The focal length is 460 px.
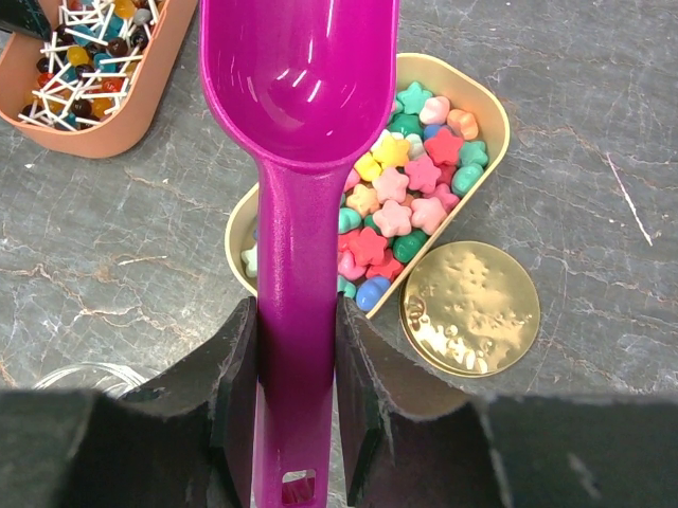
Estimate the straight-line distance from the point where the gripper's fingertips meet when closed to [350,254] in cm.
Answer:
13.1

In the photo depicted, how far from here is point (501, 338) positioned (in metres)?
0.279

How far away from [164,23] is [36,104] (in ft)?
0.361

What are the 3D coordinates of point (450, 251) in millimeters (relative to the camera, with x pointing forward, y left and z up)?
(294, -70, 2)

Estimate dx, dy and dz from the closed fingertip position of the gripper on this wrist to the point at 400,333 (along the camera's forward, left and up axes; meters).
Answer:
(0.142, -0.052, -0.033)

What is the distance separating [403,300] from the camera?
28.7 centimetres

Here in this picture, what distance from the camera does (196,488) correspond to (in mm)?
58

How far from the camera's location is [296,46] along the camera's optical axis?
14.8 centimetres

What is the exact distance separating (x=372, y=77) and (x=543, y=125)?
9.24 inches

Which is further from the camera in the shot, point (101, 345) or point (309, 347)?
point (101, 345)

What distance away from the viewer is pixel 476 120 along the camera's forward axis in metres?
0.309

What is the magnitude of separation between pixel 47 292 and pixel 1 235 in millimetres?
58

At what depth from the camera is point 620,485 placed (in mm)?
32

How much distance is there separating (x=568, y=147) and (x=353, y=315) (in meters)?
0.272

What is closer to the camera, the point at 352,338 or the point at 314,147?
the point at 352,338

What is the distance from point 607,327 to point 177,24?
35.6 centimetres

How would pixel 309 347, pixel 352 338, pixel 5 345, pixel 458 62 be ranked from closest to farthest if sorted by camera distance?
1. pixel 352 338
2. pixel 309 347
3. pixel 5 345
4. pixel 458 62

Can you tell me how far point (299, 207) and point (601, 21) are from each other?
35.0cm

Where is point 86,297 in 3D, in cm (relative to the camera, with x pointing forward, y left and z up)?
(29.3, 16.9, -2.9)

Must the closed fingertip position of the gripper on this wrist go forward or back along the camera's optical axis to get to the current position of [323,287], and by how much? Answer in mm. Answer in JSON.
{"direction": "back", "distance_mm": 18}

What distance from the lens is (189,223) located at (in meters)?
0.308

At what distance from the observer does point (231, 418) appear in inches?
2.92

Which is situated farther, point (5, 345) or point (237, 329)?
point (5, 345)

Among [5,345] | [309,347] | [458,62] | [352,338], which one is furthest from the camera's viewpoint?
[458,62]

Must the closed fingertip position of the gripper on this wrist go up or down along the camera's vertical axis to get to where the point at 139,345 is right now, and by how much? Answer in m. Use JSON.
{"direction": "down", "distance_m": 0.042}

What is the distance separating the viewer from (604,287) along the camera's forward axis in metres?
0.302

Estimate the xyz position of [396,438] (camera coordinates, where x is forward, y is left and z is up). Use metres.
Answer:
(0.052, -0.006, -0.021)
